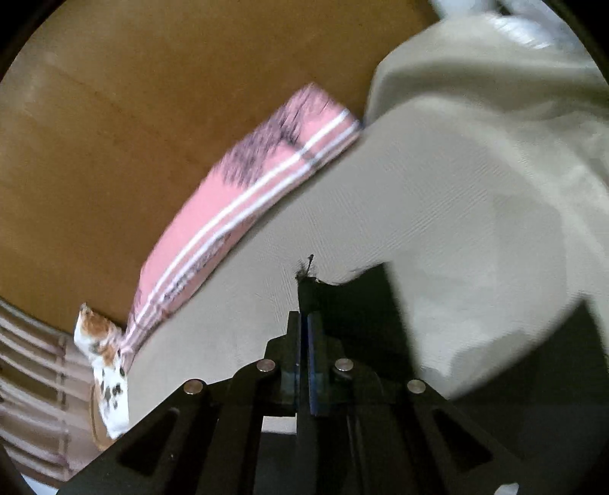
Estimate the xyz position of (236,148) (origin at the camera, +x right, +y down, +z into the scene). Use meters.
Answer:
(-0.119, -0.200, 0.380)

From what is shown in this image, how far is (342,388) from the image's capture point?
7.0cm

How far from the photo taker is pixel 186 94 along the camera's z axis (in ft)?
1.070

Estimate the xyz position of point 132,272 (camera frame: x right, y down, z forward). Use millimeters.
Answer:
(-558, 46, 622)

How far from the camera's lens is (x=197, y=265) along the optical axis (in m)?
0.409

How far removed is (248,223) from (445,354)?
342 millimetres

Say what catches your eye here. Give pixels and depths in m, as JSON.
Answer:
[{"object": "pink pillow", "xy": [243, 212], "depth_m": 0.365}]

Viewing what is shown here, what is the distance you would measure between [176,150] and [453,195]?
1.657ft

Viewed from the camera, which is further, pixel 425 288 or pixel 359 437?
pixel 425 288

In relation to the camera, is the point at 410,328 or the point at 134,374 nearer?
the point at 410,328

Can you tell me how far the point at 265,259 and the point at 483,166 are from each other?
12.91 inches

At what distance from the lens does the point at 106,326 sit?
2.363ft

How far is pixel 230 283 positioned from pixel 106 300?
71.7 centimetres

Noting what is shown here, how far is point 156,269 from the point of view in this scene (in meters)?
0.438

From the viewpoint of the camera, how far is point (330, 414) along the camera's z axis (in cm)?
6.4

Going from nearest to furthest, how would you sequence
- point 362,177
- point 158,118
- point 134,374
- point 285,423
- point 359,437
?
point 359,437
point 285,423
point 362,177
point 158,118
point 134,374

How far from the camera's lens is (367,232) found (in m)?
0.263

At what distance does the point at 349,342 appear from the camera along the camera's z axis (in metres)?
0.221
